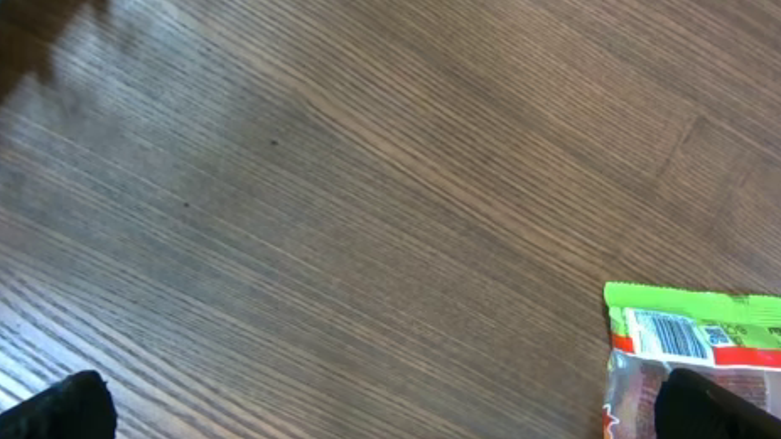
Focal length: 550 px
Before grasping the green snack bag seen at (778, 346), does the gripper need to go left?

No.

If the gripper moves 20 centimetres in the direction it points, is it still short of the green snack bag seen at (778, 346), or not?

No.

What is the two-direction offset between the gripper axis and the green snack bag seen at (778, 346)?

Right 19.0 centimetres / down 10.5 centimetres.

